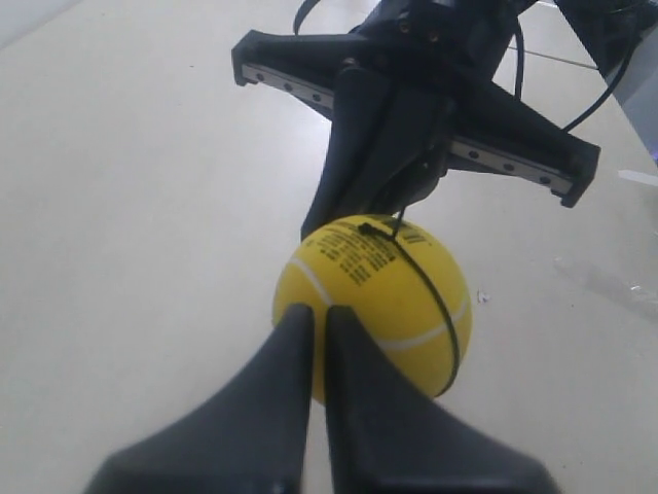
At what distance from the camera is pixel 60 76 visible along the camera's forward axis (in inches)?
20.13

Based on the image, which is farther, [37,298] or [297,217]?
[297,217]

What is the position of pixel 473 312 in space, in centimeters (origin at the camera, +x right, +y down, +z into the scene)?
(10.5, 6.3, 36.5)

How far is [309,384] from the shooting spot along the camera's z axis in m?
0.092

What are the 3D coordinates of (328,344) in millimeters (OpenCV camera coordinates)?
(0, 23, 96)

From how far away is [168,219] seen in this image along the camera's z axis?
0.384m

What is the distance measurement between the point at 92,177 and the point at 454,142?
12.63 inches

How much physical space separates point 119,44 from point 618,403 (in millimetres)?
589

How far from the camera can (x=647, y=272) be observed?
431mm

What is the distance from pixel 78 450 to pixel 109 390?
3.3 centimetres

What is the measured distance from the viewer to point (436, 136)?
0.175m

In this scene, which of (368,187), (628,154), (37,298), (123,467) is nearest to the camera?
(123,467)

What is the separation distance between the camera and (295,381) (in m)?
0.080

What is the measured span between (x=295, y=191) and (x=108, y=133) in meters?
0.177

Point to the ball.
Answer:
[374, 297]

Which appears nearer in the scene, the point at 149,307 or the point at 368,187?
the point at 368,187

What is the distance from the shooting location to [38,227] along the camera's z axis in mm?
359

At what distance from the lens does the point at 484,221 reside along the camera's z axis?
44.4 centimetres
